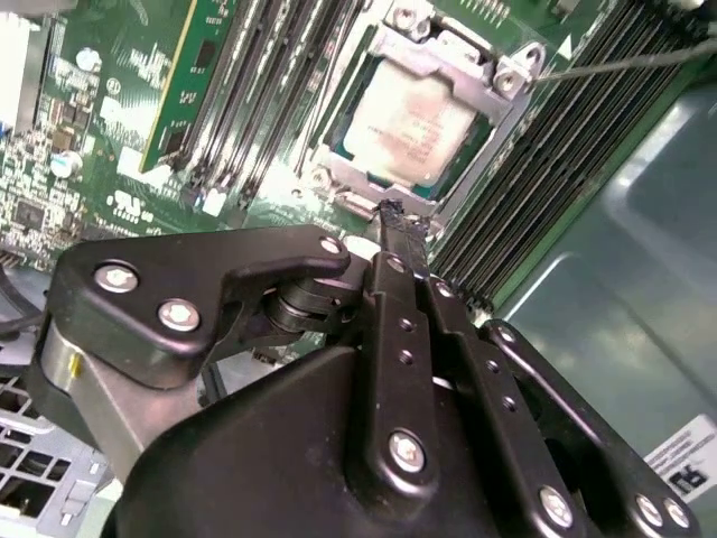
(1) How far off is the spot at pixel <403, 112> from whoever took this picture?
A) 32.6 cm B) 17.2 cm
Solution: B
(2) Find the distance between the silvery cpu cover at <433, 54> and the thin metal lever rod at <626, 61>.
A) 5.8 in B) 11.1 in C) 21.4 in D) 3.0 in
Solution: D
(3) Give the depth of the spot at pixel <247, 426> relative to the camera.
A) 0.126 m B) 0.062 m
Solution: B
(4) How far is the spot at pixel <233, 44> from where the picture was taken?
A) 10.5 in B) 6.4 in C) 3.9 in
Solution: B
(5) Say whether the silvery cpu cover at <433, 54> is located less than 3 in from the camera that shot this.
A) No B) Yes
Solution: A
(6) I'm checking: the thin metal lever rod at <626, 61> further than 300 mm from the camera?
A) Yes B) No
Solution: B
